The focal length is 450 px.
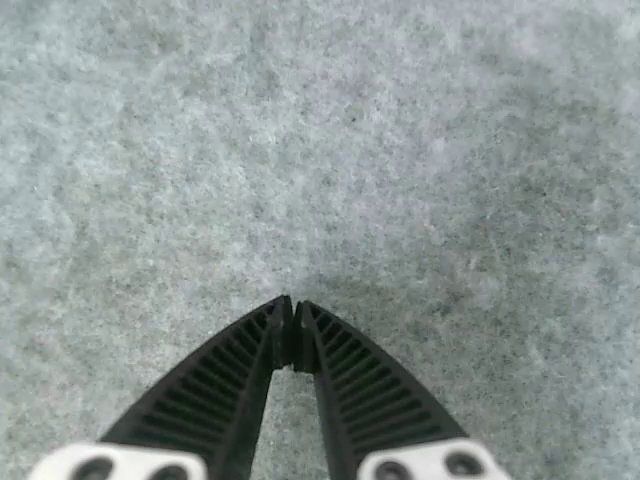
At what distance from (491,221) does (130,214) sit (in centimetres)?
11.2

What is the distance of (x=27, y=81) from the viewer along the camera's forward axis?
0.138 metres

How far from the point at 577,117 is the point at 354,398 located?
0.398 ft

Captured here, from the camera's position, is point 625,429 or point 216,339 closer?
point 216,339

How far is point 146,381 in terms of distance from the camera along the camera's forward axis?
13.3cm

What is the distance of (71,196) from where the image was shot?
13.6 centimetres

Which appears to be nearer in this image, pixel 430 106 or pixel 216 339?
pixel 216 339

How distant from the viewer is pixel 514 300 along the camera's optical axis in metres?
0.143

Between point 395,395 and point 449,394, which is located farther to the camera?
point 449,394

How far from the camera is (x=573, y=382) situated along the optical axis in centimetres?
14.2

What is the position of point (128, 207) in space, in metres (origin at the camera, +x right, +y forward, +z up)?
(-0.056, 0.137, 0.008)

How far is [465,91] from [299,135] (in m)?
0.056

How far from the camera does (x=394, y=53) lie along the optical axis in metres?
0.148

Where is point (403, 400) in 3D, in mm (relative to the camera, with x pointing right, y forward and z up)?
(17, 89, -33)

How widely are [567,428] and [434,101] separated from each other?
0.111 m

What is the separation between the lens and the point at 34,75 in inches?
5.45

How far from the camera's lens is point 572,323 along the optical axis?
0.472 feet

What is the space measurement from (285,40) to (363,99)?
0.103ft

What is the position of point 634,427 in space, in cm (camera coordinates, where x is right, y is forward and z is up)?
(10.1, 14.3, -6.1)

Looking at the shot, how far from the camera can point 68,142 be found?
0.138 metres

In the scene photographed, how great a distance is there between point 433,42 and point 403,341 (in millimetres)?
97
